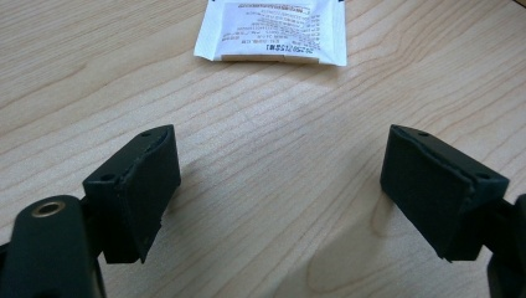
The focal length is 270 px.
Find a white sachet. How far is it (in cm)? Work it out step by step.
Location: (273, 30)
Edge pixels: (199, 32), (345, 32)
Size in the image = 345 - 199 = 146 px
Real size ≈ 6.9 cm
Depth = focal length · real size / size in the image = 270 · 6.9 / 146 = 12.8 cm
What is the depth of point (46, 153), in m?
0.105
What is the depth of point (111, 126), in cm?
11.0
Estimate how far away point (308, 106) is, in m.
0.116
